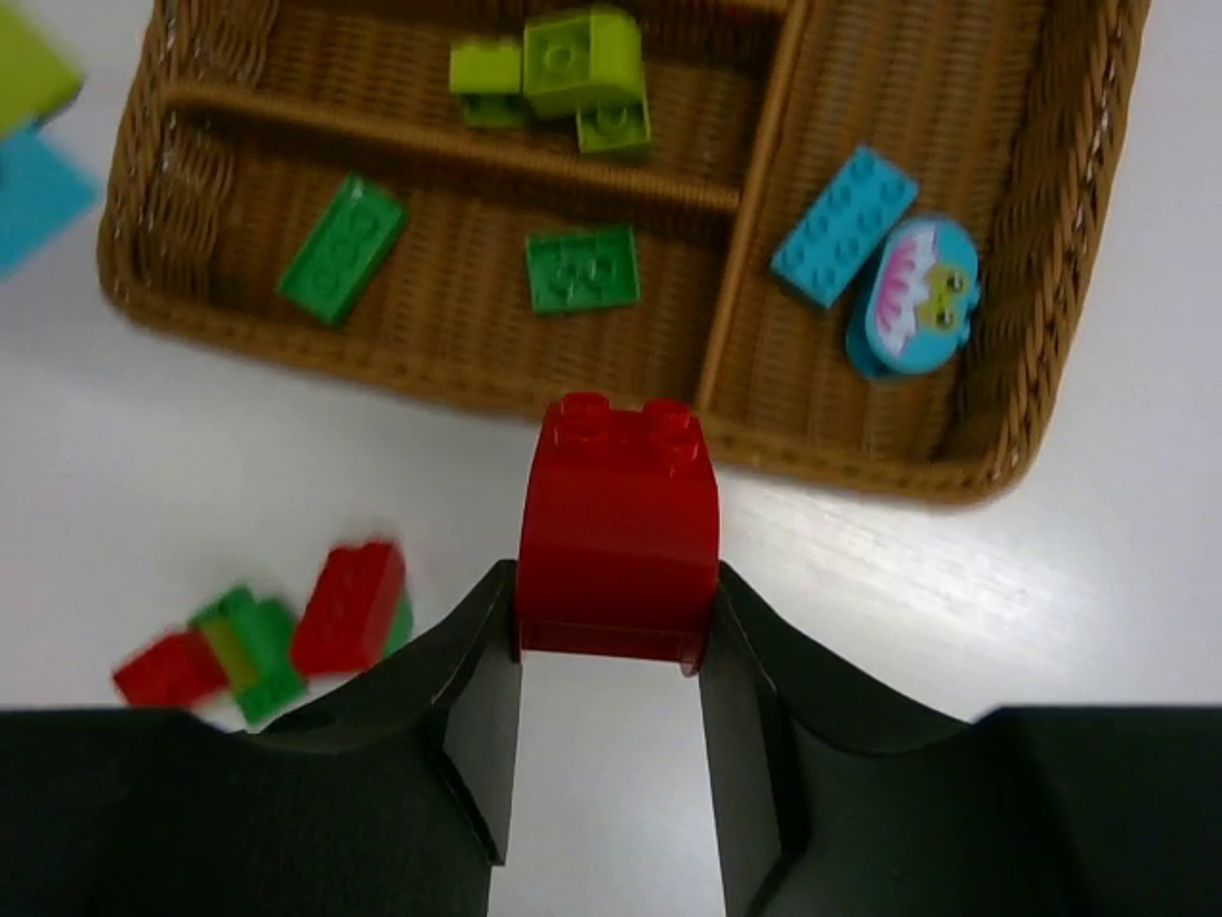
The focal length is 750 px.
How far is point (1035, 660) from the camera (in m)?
0.331
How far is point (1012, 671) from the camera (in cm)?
33.2
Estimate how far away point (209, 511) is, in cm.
37.2
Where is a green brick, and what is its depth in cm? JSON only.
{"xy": [358, 228], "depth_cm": 35.2}
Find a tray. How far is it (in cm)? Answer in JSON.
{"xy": [264, 100], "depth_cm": 31.1}
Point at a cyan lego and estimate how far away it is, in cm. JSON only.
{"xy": [867, 195], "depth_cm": 31.8}
